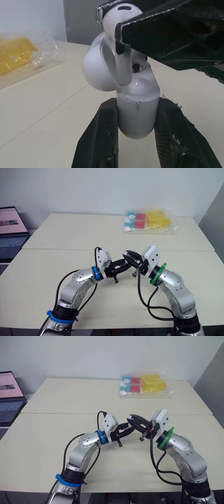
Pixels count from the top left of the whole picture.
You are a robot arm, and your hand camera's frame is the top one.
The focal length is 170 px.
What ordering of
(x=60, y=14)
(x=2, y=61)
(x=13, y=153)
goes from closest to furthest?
(x=13, y=153), (x=2, y=61), (x=60, y=14)

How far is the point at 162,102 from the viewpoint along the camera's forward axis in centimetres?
8.1

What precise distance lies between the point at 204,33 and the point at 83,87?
0.334 m

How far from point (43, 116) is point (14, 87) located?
144 millimetres

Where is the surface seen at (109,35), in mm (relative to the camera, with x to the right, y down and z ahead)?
(-1, -18, 65)

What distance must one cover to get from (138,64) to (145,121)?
0.026 metres

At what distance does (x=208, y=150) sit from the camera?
0.059m

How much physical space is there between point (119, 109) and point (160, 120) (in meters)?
0.019

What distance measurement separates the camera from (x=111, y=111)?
0.250 feet

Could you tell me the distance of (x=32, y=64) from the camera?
46.7 cm

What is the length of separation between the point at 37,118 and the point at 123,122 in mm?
248

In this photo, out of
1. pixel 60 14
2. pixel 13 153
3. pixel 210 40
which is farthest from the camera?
pixel 60 14

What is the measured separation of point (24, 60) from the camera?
46.1cm

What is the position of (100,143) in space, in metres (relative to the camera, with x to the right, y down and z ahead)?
(-0.004, 0.022, 0.062)

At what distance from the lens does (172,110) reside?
0.073m

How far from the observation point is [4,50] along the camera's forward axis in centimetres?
43.3

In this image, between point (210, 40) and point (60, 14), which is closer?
point (210, 40)

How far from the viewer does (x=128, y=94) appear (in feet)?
0.241

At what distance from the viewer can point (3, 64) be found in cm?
43.0

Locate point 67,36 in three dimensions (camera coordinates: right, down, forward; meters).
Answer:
(-0.212, -0.224, 0.821)

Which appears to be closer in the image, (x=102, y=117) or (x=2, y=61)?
(x=102, y=117)

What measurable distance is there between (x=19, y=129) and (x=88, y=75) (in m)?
0.244

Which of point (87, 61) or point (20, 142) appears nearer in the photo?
point (87, 61)
